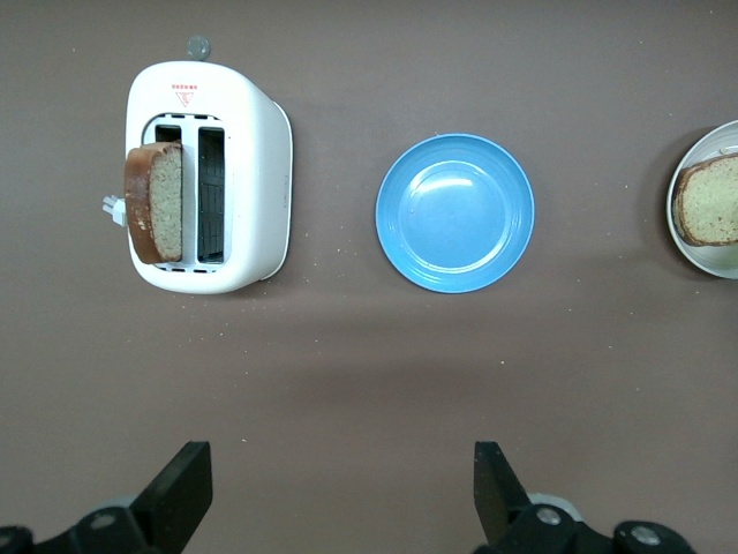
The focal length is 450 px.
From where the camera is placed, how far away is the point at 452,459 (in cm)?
63.5

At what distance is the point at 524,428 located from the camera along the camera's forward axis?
627 millimetres

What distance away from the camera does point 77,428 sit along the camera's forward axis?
640mm

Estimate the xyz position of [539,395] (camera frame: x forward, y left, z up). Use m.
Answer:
(0.619, -0.231, -0.157)

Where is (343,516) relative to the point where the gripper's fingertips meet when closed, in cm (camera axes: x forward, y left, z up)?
(48.7, 3.4, -28.1)

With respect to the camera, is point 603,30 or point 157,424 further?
point 157,424

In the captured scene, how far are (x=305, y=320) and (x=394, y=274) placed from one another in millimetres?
138

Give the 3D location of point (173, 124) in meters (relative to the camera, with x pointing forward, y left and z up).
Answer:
(0.422, 0.190, 0.150)

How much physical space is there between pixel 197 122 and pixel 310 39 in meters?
0.222

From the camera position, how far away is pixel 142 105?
0.416 meters

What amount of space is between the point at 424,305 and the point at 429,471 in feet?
0.796

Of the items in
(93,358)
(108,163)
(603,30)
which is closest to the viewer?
(603,30)

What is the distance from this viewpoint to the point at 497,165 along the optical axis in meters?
0.560

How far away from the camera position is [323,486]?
645mm

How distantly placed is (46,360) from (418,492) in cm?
56.1

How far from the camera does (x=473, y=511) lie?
646mm

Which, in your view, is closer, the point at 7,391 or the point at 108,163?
the point at 108,163

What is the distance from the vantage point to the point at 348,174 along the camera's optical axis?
0.580 metres

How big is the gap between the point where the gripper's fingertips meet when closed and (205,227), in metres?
0.364

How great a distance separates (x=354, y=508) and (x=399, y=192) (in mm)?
456

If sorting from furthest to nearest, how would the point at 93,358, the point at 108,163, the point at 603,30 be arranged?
the point at 93,358, the point at 108,163, the point at 603,30

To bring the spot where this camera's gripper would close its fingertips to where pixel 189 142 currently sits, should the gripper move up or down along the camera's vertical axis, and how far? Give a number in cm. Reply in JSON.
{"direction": "up", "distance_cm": 19.6}

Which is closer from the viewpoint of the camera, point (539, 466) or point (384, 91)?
point (384, 91)

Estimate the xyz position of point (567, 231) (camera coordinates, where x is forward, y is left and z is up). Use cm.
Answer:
(58.6, -25.6, 6.7)

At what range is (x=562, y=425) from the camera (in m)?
0.625

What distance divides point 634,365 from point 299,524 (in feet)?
1.740

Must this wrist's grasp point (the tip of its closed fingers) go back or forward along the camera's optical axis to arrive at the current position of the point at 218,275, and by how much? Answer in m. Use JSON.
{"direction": "forward", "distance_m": 0.273}
